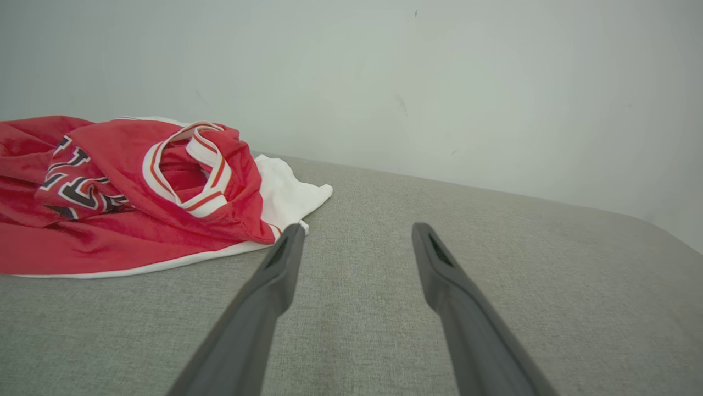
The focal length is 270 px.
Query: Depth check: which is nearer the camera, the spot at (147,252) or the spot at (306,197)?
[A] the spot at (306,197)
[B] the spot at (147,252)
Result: B
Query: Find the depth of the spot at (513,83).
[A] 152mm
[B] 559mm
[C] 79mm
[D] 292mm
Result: B
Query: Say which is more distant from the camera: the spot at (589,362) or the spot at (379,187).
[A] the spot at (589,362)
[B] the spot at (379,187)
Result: B
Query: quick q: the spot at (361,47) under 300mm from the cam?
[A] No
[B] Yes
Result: A
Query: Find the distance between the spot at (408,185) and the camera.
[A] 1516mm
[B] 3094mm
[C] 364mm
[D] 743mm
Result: C
